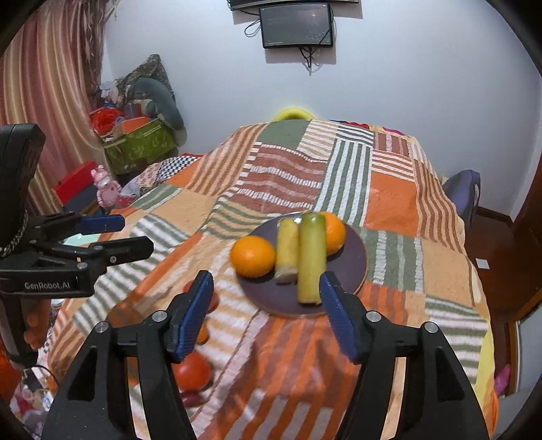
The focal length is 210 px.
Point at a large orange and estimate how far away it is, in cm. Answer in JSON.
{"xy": [251, 254], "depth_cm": 27.0}
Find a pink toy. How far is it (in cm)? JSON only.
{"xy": [108, 193], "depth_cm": 76.1}
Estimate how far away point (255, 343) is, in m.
0.211
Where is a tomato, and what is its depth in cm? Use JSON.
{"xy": [192, 375], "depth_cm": 15.5}
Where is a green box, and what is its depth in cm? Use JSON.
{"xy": [151, 141], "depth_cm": 127.0}
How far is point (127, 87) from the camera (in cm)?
106.0
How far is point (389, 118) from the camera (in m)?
0.969
